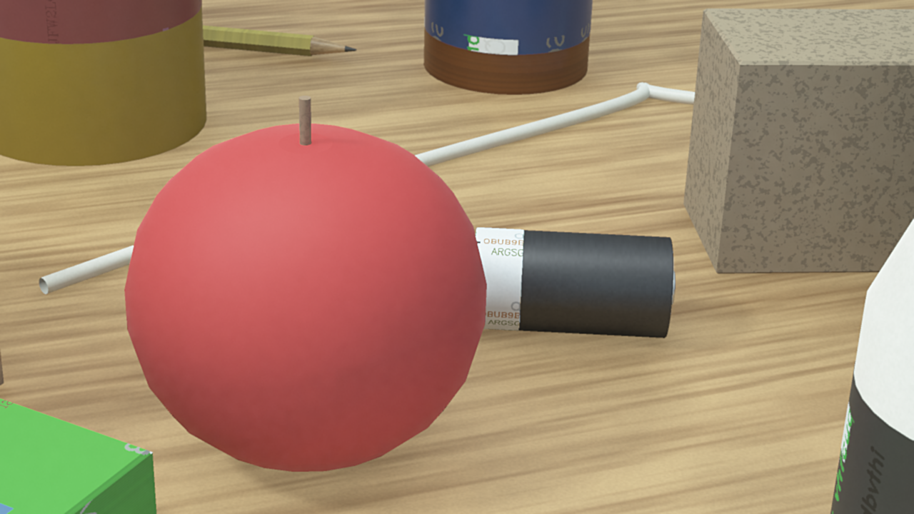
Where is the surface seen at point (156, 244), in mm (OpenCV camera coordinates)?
(-62, -3, 331)

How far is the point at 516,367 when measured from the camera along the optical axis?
401mm

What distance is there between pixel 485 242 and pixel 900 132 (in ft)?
0.391

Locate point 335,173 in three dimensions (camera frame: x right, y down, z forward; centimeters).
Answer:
(-2.5, -1.7, 32.9)

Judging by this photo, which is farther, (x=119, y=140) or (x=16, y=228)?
(x=119, y=140)

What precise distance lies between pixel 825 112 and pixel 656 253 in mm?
66

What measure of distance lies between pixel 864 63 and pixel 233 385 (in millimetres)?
198

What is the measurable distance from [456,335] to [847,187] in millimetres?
154

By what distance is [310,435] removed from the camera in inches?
12.89

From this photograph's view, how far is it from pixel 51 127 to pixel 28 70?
19mm

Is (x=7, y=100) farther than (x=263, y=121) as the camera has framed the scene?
No

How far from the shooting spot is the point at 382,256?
1.054ft

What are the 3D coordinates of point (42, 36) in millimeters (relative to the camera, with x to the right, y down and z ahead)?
(-124, -66, 483)

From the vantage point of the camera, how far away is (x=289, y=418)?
324 millimetres

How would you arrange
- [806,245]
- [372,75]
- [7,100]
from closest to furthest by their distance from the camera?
[806,245] → [7,100] → [372,75]

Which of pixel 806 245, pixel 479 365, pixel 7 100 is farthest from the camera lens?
pixel 7 100

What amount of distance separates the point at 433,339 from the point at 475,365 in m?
0.074

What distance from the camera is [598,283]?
0.401 m

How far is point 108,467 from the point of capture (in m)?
0.295

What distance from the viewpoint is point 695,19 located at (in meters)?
0.650

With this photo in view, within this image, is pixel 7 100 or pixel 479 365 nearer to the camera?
pixel 479 365

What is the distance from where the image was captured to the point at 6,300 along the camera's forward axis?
1.390ft

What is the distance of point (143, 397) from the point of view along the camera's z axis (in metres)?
0.383
